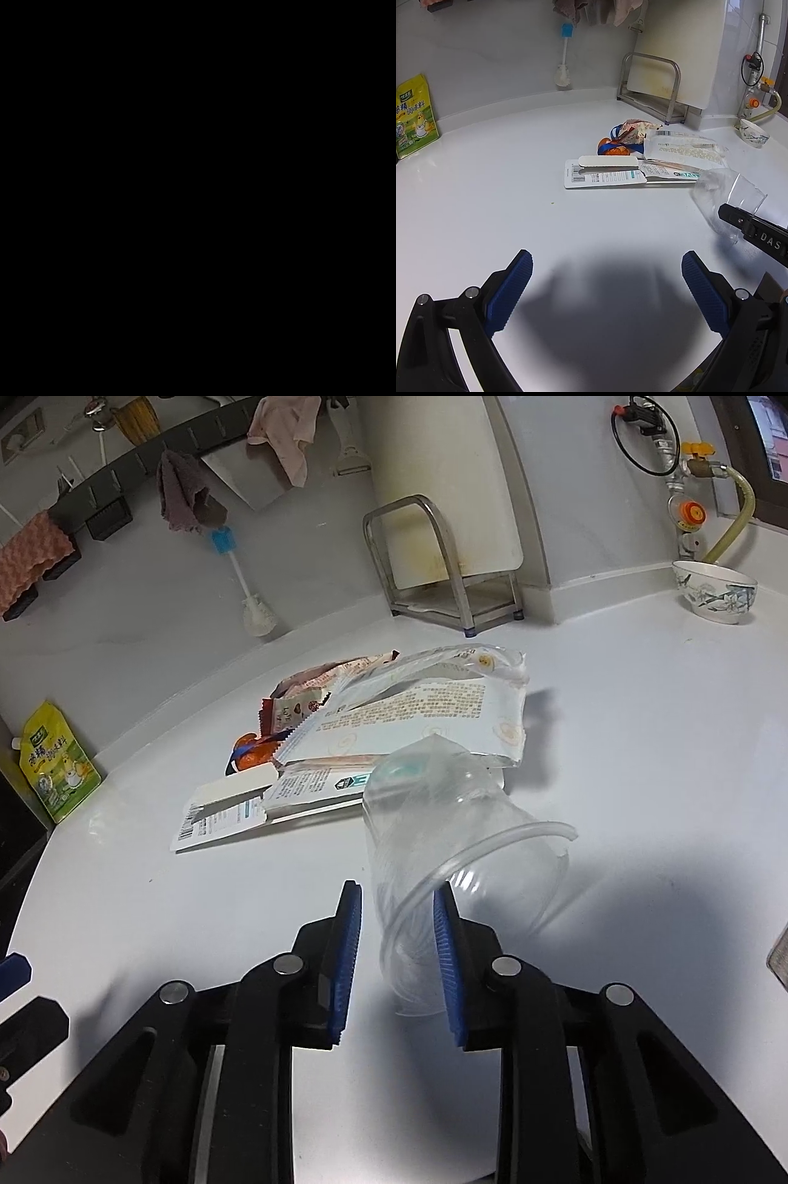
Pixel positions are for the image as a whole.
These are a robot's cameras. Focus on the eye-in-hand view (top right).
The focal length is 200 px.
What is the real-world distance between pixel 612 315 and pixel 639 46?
2.083 feet

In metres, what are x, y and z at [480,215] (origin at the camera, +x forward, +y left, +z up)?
(0.210, 0.134, -0.023)

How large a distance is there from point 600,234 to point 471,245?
14.1cm

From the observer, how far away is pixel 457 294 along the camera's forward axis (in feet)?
0.454

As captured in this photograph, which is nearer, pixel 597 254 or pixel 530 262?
pixel 530 262

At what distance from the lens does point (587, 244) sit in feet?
0.638

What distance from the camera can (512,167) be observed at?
11.08 inches

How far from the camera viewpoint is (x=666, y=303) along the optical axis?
5.90 inches

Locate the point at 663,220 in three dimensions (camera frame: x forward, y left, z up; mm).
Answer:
(223, -84, -29)

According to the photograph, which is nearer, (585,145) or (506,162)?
(506,162)

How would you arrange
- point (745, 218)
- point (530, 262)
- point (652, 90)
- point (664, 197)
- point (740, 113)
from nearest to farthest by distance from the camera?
point (530, 262) < point (745, 218) < point (664, 197) < point (652, 90) < point (740, 113)

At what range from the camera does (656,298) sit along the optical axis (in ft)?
0.505

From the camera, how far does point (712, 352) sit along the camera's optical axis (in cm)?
10.9

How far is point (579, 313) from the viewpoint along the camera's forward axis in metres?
0.143

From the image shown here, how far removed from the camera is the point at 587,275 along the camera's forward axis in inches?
6.69

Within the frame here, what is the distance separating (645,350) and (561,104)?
562 millimetres

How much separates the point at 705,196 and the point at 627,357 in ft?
0.712

